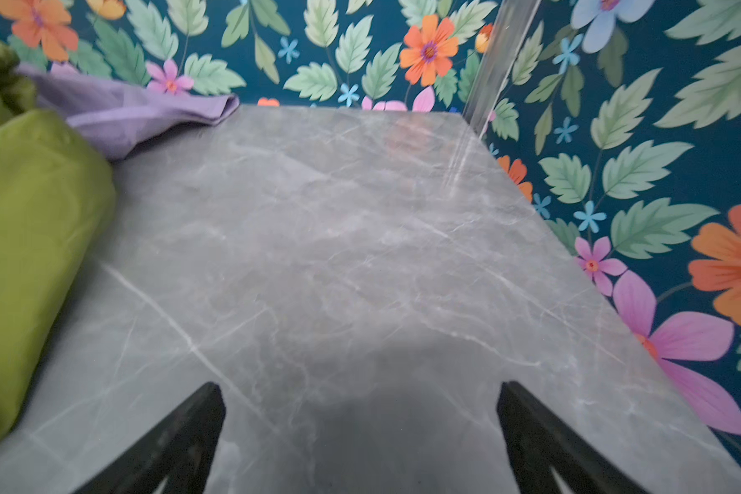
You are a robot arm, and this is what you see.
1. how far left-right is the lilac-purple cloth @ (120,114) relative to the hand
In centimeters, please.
left by 22.1 cm
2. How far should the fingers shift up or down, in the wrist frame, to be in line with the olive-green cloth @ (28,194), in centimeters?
up by 3.0 cm
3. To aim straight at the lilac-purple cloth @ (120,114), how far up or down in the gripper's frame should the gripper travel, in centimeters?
up by 6.5 cm
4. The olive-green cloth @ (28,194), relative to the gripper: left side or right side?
left
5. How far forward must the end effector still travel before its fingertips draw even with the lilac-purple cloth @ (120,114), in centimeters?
22.4 cm
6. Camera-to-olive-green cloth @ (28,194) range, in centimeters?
17.6 cm
